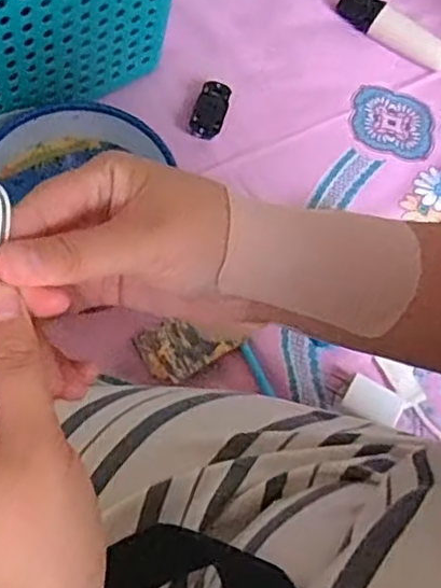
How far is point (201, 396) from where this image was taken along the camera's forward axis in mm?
490

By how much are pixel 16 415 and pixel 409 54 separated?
0.68 m

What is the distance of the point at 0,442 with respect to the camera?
0.713ft

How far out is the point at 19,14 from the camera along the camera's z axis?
500 millimetres

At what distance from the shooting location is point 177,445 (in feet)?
1.46

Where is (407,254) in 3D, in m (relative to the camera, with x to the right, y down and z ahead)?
(0.082, -0.018, 0.324)

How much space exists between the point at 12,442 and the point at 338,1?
713 millimetres

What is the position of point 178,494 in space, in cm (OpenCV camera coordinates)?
(-2.7, 12.1, 42.4)

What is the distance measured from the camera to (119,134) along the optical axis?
24.90 inches

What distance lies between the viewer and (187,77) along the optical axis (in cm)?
72.4

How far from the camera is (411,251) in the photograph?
326mm

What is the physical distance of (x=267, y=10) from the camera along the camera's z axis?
0.76m

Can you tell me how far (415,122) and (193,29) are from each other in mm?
255

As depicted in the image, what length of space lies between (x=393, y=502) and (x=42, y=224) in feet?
0.69

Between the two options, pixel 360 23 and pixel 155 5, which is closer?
pixel 155 5

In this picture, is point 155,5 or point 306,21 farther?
point 306,21

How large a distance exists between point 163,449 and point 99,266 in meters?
0.22

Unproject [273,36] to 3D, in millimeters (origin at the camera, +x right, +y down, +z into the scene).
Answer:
(56, -286, 757)

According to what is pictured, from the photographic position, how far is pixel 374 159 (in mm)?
716

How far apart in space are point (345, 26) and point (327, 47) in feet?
0.12
